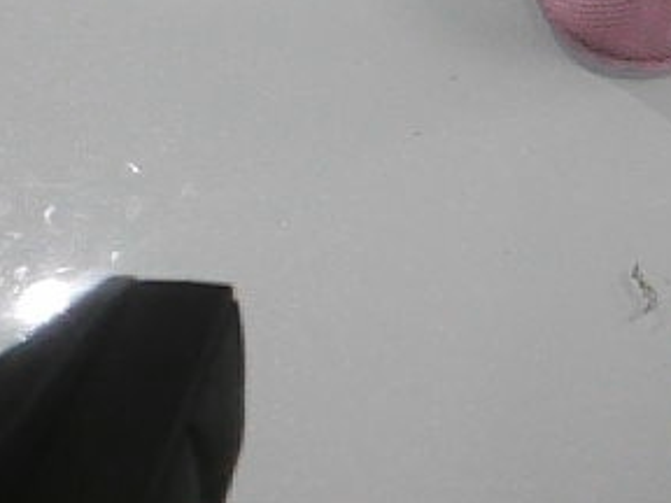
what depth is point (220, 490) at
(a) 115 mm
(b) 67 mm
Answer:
(a) 115 mm
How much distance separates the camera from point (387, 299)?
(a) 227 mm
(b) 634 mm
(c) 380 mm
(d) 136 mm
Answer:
(c) 380 mm
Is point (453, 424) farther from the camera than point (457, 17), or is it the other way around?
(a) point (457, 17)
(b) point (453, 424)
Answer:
(a) point (457, 17)
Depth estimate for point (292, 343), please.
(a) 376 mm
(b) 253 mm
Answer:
(a) 376 mm
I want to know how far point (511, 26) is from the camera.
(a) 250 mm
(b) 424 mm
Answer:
(b) 424 mm
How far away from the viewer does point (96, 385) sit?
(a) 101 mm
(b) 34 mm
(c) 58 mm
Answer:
(a) 101 mm
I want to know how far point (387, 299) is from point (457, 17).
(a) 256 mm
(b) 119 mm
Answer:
(b) 119 mm
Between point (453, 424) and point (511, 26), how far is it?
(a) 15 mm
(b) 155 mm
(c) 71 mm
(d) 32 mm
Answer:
(b) 155 mm
